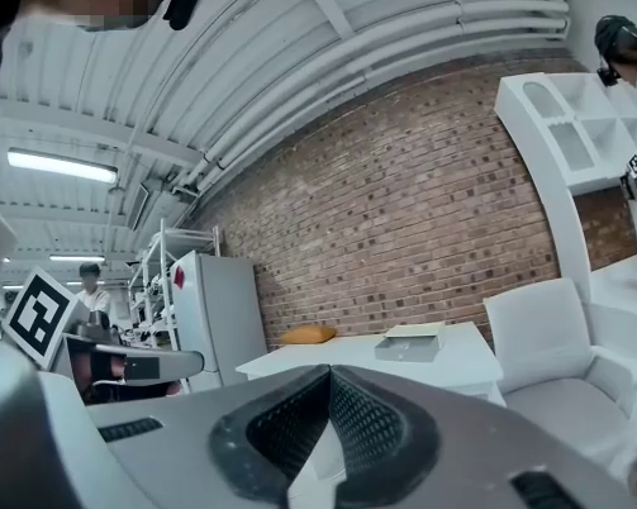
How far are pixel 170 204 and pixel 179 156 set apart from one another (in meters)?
0.839

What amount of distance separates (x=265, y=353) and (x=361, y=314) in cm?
91.3

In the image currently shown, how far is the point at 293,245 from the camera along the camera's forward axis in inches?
60.33

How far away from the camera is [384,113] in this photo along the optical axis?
1205 mm

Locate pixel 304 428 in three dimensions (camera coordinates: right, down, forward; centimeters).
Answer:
(-0.8, 8.2, 6.9)

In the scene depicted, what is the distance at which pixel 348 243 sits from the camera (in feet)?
4.185

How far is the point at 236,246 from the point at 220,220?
0.486 meters

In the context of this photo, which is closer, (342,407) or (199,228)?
(342,407)

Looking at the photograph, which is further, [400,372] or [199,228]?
[199,228]

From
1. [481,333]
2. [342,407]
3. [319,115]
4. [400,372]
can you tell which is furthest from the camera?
[319,115]

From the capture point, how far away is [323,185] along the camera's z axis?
1.425 metres

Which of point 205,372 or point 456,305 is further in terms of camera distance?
point 205,372

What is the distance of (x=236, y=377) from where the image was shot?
1.162 metres

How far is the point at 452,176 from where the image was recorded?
94.9 centimetres

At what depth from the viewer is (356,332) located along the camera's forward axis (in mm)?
1188

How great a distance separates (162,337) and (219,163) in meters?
2.093

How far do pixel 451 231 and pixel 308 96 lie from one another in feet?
4.683

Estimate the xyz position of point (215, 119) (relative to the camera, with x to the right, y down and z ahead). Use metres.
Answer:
(-1.061, -1.403, 1.660)

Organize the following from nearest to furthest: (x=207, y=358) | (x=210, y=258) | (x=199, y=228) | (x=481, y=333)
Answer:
(x=481, y=333) → (x=207, y=358) → (x=210, y=258) → (x=199, y=228)

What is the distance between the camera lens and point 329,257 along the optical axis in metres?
1.345

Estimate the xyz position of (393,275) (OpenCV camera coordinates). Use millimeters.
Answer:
(454, 123, 1101)

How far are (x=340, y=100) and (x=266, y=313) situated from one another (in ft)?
6.467

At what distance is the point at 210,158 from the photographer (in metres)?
1.691
